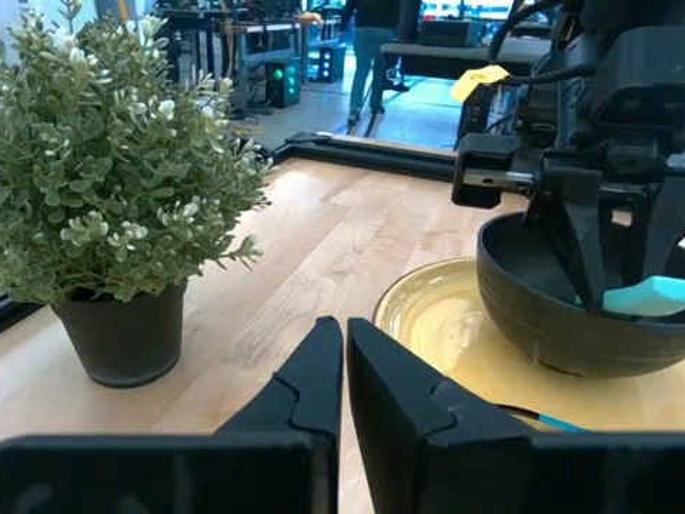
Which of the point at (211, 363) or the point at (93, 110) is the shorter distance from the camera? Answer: the point at (93, 110)
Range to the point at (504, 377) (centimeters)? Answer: about 31.5 cm
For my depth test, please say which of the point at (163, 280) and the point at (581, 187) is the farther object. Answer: the point at (581, 187)
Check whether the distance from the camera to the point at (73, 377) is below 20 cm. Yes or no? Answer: no
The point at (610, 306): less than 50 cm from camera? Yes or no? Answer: yes
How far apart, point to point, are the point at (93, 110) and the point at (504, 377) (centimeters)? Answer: about 28.5 cm
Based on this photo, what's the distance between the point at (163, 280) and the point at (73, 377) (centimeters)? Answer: about 14.0 cm
